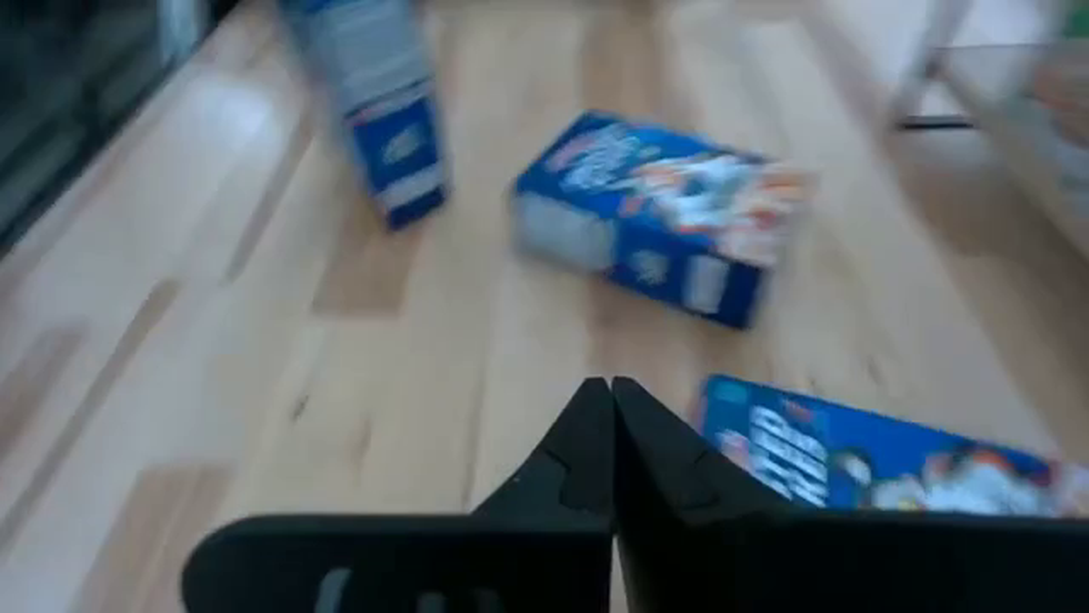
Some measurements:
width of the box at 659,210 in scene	0.080m
